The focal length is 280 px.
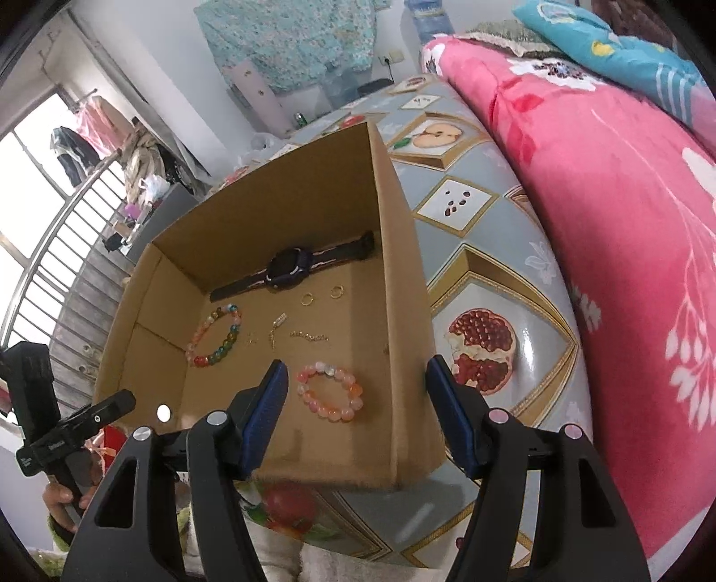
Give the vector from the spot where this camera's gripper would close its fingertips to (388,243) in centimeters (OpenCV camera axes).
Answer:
(1.3, -5.9, -1.6)

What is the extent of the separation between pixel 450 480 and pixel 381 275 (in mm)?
173

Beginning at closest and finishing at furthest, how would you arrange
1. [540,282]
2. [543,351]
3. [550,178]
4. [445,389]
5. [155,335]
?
[445,389] → [543,351] → [540,282] → [550,178] → [155,335]

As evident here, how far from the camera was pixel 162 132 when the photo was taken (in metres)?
1.33

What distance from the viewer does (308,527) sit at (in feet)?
0.50

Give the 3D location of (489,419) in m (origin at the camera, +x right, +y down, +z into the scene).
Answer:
(0.040, 0.036, 0.069)

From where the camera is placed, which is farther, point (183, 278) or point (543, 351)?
point (183, 278)

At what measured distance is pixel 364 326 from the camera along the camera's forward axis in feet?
0.73

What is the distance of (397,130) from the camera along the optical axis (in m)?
0.37

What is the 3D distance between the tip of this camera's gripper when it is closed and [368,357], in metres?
0.08

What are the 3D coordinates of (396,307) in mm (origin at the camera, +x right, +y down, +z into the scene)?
(15, 4, 102)

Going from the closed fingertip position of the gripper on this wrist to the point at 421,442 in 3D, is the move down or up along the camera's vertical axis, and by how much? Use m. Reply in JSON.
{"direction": "down", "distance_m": 0.022}

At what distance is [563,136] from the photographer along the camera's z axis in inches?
7.65

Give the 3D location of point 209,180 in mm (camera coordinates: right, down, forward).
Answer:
(-1109, -883, 1751)

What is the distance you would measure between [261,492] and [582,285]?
328mm

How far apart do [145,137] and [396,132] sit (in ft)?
7.05

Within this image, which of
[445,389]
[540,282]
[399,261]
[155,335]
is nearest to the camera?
[445,389]

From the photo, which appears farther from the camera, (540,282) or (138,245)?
(138,245)

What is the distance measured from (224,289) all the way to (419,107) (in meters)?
0.42

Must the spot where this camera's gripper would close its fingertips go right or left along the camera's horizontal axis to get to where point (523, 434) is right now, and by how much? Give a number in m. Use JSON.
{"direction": "right", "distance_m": 0.047}

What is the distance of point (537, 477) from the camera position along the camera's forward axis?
0.381 ft

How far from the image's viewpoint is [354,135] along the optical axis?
0.609ft

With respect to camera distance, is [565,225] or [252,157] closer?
[565,225]

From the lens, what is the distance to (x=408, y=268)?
0.466 feet

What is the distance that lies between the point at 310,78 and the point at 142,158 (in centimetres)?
140.5

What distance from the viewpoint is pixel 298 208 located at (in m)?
0.25

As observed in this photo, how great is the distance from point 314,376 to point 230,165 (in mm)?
1968
